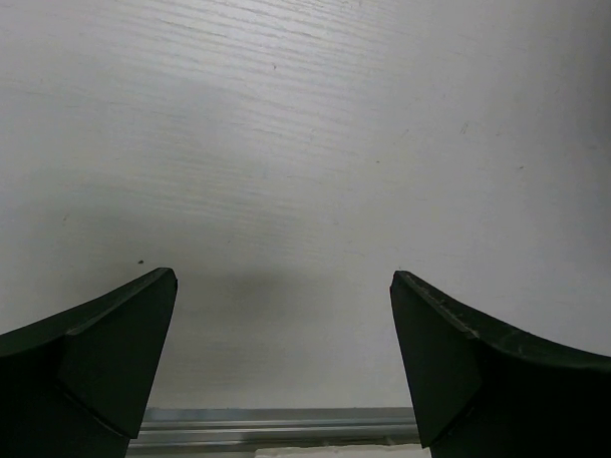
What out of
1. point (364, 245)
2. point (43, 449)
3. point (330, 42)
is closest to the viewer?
point (43, 449)

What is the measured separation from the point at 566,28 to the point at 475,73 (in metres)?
0.066

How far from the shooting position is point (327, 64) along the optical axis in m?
0.210

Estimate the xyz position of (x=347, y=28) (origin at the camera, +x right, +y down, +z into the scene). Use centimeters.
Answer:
(2.2, -10.5, 20.8)

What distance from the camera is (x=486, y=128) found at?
0.245 m

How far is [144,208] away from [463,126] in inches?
7.48

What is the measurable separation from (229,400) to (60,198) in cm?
15.5

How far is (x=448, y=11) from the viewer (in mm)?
220

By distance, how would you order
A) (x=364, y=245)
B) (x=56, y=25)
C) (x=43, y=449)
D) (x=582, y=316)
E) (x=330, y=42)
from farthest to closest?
(x=582, y=316)
(x=364, y=245)
(x=330, y=42)
(x=56, y=25)
(x=43, y=449)

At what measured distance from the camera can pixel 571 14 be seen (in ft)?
0.788

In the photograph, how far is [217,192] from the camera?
21.2 centimetres

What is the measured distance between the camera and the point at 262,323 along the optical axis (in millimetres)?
239

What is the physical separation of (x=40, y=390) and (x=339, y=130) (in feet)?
0.607

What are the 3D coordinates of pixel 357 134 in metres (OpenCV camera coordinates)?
(0.029, -0.053, 0.224)

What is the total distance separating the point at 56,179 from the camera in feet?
0.620

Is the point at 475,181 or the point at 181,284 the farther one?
the point at 475,181

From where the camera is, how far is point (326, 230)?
23.4 centimetres

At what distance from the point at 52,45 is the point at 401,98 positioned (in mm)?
177

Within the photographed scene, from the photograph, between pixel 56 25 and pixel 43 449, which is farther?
pixel 56 25

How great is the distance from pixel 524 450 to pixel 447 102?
0.206 m

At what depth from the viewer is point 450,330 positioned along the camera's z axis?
0.306 feet

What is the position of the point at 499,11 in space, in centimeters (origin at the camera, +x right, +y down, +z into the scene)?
(11.1, -12.5, 22.8)

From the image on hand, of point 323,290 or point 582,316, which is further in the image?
point 582,316
